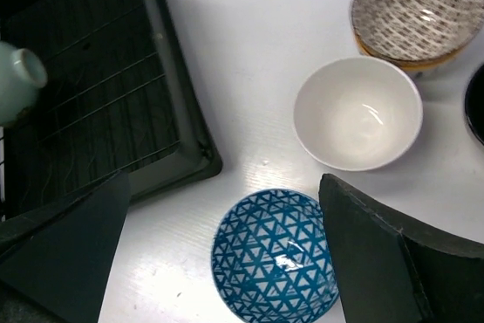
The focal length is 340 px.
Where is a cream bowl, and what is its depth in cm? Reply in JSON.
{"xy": [358, 110], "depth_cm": 36.7}
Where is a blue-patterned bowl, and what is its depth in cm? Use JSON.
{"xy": [273, 273], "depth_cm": 33.3}
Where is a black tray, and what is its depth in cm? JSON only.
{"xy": [118, 106], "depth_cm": 46.4}
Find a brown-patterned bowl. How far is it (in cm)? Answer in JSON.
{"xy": [420, 7], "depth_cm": 36.5}
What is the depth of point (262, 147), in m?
0.41
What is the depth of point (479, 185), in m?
0.32
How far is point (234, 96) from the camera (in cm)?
43.9
